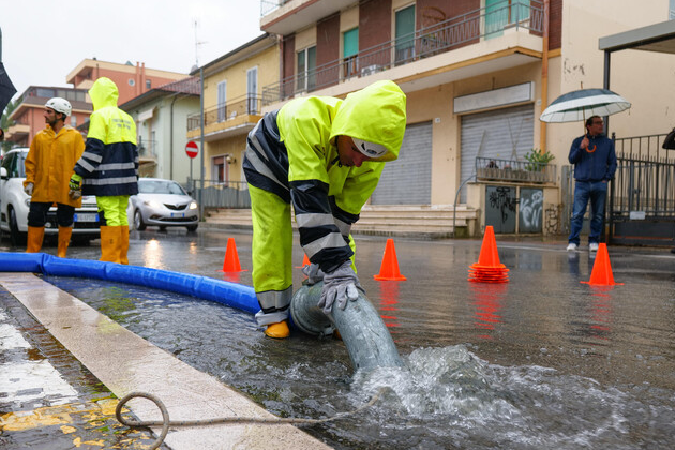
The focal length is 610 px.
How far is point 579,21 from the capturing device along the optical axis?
16.5 meters

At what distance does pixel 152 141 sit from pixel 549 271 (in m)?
34.5

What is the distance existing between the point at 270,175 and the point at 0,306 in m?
2.12

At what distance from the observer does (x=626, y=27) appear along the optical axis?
17959 millimetres

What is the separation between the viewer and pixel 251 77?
97.5ft

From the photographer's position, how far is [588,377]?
2503 mm

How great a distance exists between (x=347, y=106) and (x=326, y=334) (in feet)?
4.07

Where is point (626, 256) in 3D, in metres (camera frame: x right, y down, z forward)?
(4.34, 0.48, 9.42)

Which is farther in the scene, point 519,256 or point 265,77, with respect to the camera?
point 265,77

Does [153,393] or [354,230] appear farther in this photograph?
[354,230]

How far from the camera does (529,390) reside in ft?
7.45

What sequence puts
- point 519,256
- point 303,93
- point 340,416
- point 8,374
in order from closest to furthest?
1. point 340,416
2. point 8,374
3. point 519,256
4. point 303,93

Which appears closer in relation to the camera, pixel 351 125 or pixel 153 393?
pixel 153 393

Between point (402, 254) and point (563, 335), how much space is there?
650 centimetres

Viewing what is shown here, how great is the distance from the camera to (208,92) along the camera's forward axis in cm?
3339

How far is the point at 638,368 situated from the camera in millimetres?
2689

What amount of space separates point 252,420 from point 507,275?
5.06 metres

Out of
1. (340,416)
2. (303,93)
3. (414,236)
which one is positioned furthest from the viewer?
(303,93)

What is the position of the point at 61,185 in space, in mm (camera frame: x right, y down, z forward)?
(-3174, -451, 6940)

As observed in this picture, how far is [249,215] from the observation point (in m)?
23.1

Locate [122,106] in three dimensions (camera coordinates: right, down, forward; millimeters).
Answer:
(-13909, -7662, 39335)

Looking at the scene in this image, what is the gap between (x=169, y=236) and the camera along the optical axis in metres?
14.5

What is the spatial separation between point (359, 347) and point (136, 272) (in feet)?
11.1
